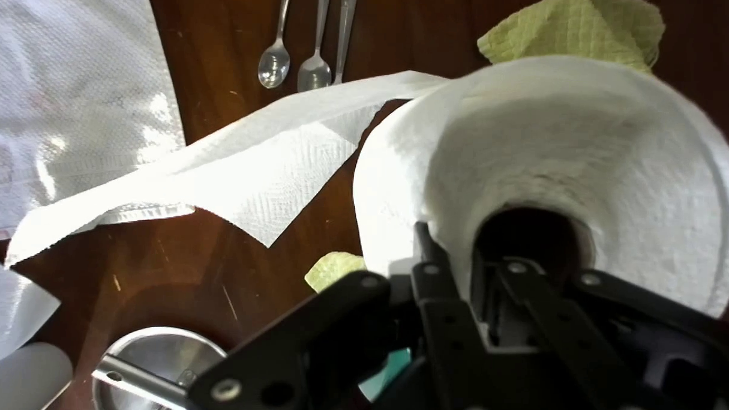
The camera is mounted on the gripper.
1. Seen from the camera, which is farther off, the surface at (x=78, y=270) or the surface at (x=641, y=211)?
the surface at (x=78, y=270)
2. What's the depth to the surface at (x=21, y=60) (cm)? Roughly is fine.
approximately 47cm
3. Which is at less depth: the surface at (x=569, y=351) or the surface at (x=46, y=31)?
the surface at (x=569, y=351)
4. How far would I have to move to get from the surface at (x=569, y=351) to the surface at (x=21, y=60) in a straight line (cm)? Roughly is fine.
approximately 58cm
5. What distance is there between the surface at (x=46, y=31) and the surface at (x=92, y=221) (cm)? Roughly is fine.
approximately 20cm
